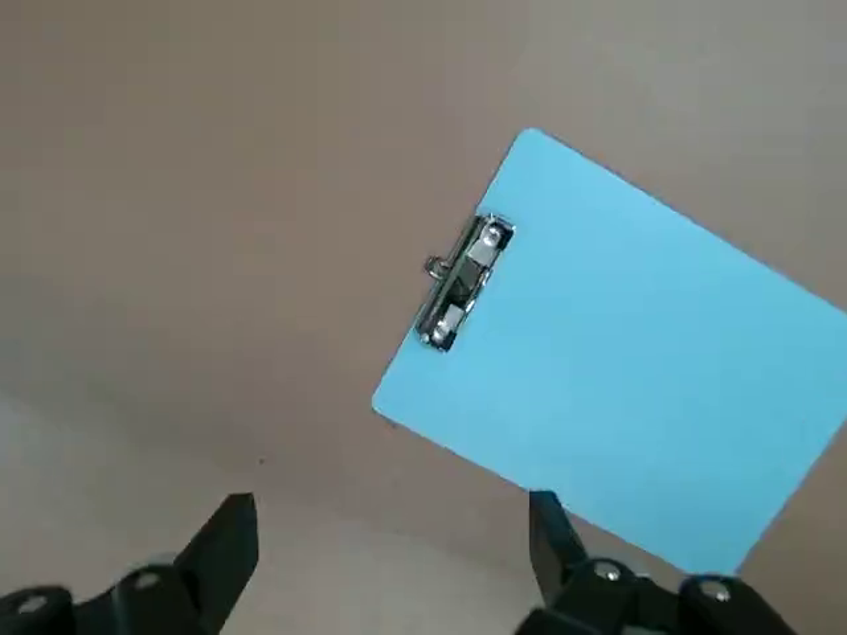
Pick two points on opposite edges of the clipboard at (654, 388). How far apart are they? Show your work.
Physical span ≈ 31.7 cm
Endpoints: (437, 258), (802, 477)
Span in the image = √((802 - 437)² + (477 - 258)²) = 426 px
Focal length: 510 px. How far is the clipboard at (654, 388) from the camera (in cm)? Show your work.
Distance = focal length × physical span / span in the image = 510 × 31.7 / 426 = 38.0 cm
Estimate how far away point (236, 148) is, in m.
0.335
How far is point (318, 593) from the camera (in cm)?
39.1
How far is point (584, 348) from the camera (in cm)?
36.1
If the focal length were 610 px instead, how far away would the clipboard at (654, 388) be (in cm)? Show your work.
Distance = focal length × physical span / span in the image = 610 × 31.7 / 426 = 45.4 cm
